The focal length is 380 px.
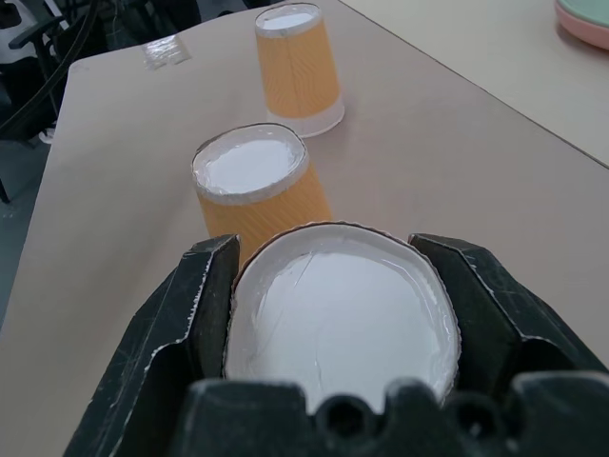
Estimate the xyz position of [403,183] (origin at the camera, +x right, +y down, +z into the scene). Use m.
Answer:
(0.071, -0.029, 0.257)

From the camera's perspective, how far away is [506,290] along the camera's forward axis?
6.7cm

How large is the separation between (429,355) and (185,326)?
45 millimetres

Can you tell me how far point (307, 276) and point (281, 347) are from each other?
0.060 feet

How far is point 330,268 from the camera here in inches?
3.57

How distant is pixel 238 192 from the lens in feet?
0.505

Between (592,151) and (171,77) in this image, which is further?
(171,77)

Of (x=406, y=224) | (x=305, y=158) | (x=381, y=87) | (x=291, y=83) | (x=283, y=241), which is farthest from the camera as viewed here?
(x=381, y=87)

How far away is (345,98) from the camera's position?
1.146 ft

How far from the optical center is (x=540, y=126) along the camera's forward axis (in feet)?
0.906

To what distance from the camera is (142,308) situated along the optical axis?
0.065m

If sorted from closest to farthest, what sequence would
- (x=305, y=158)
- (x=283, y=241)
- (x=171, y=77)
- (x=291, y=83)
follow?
1. (x=283, y=241)
2. (x=305, y=158)
3. (x=291, y=83)
4. (x=171, y=77)

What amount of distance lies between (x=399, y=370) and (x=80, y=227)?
0.933ft

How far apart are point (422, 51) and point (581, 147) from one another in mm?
202

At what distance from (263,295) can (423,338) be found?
3.6 cm

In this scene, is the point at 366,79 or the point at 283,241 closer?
the point at 283,241

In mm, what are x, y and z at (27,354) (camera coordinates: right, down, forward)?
(-155, 74, 213)

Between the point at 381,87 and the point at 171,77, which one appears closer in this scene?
the point at 381,87

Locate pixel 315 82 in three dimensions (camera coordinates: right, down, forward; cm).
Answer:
(1.2, -10.9, 28.8)

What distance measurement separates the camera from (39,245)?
0.279m

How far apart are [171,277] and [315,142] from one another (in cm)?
24.9

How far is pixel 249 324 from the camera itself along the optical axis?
83 millimetres

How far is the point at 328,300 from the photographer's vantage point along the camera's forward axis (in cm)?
8.5
